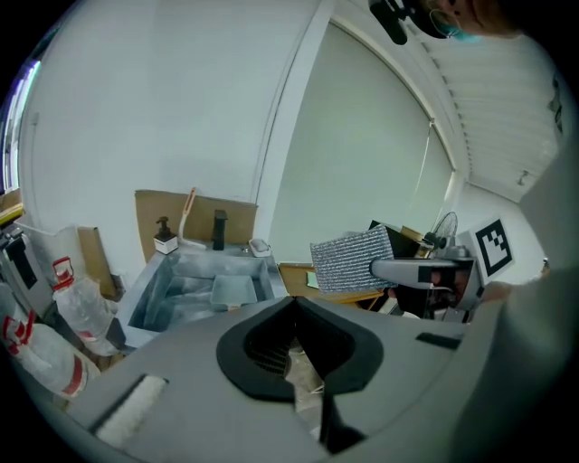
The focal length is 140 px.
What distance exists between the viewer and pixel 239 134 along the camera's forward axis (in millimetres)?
508

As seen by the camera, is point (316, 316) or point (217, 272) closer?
point (316, 316)

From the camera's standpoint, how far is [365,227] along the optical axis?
1256mm

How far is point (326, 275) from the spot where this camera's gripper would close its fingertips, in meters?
0.105

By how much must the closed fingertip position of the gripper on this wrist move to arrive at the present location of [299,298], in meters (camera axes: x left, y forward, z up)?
(0.000, -0.009, 0.000)

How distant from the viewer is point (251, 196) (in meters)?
0.640

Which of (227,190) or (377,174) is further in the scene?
(377,174)

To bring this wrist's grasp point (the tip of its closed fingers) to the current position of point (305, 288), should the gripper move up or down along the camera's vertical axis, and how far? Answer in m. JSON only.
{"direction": "down", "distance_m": 0.258}

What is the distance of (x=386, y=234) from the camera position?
0.164 metres

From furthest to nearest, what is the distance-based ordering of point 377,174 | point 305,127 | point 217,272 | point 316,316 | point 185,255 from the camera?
point 377,174 > point 305,127 > point 217,272 > point 185,255 > point 316,316

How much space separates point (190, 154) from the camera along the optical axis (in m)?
0.471

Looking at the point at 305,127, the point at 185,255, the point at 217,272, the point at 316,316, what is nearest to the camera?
the point at 316,316

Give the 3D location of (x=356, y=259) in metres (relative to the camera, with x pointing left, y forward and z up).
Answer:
(-0.092, 0.177, -0.040)

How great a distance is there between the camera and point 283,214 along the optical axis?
91.7 centimetres

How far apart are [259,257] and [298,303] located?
53.4cm

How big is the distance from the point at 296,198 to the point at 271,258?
0.460 meters

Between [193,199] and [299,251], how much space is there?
2.706ft

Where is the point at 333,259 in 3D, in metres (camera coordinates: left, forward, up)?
(-0.064, 0.197, -0.041)

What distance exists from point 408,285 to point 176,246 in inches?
27.58

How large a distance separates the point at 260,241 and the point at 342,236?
80.9 centimetres

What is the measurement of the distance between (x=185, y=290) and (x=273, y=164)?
67.4cm

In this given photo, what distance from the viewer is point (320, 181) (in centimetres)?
90.8

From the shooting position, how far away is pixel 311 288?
72.8cm

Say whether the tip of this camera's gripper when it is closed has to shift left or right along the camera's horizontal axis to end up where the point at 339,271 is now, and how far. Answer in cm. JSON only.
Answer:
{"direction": "right", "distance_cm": 6.4}

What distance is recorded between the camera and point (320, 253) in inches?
8.36

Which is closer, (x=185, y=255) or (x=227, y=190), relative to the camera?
(x=185, y=255)

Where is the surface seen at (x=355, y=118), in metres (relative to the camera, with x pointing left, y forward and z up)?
(-0.479, 0.786, 0.837)
